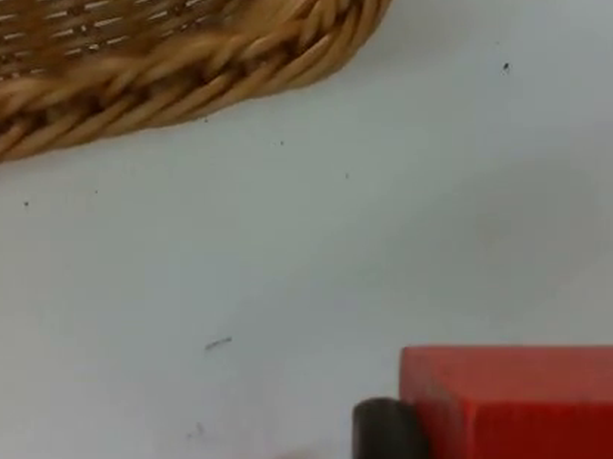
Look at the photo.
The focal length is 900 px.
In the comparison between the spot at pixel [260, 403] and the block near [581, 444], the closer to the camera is the block near [581, 444].
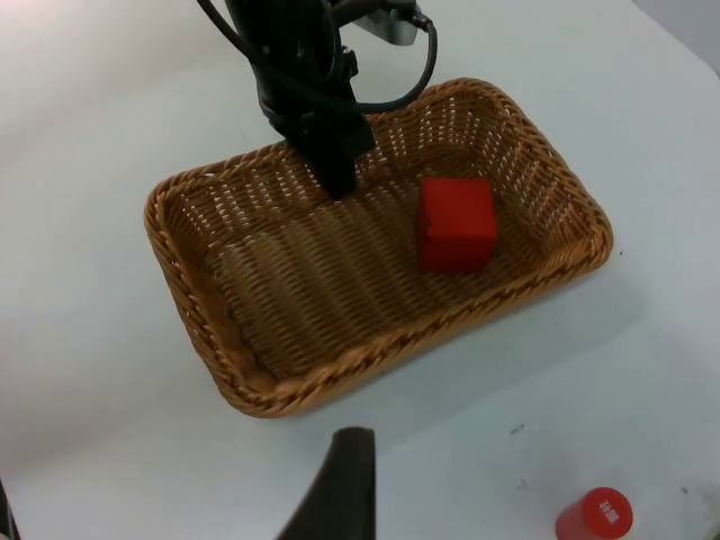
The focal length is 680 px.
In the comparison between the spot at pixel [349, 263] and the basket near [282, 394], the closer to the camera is the basket near [282, 394].
